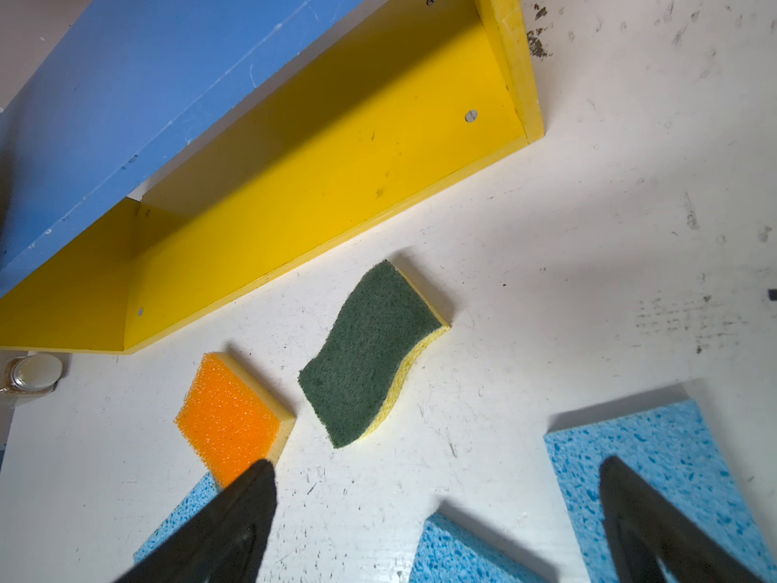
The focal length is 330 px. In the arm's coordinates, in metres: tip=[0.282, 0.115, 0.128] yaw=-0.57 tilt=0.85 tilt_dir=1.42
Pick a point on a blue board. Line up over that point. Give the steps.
Blue board: pixel (152, 65)
Going straight down, the gripper lands at: (517, 429)
Error right in the image ≈ -0.157 m
Error up in the image ≈ 0.183 m
Image right, in the arm's axes = (cos(yaw), sin(yaw)) = (cos(-0.57), sin(-0.57)) = (0.842, -0.540)
Image up, in the arm's axes = (-sin(yaw), cos(yaw)) = (0.540, 0.842)
Move = error right * image right + error up * image up = -0.157 * (0.842, -0.540) + 0.183 * (0.540, 0.842) = (-0.033, 0.239) m
Target = tip + move = (0.282, 0.115) + (-0.033, 0.239) = (0.249, 0.354) m
Distance to move = sqrt((-0.033)^2 + 0.239^2) = 0.241 m
Lined up already (within 0.02 m)? 0.241 >= 0.02, so no
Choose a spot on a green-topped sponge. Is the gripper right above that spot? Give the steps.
Green-topped sponge: pixel (388, 322)
Going straight down, the gripper lands at: (517, 429)
Error right in the image ≈ -0.079 m
Error up in the image ≈ 0.064 m
Image right, in the arm's axes = (cos(yaw), sin(yaw)) = (cos(-0.57), sin(-0.57)) = (0.842, -0.540)
Image up, in the arm's axes = (-sin(yaw), cos(yaw)) = (0.540, 0.842)
Move = error right * image right + error up * image up = -0.079 * (0.842, -0.540) + 0.064 * (0.540, 0.842) = (-0.032, 0.097) m
Target = tip + move = (0.282, 0.115) + (-0.032, 0.097) = (0.250, 0.212) m
Distance to move = sqrt((-0.032)^2 + 0.097^2) = 0.102 m
Lined up (within 0.02 m)? 0.102 >= 0.02, so no
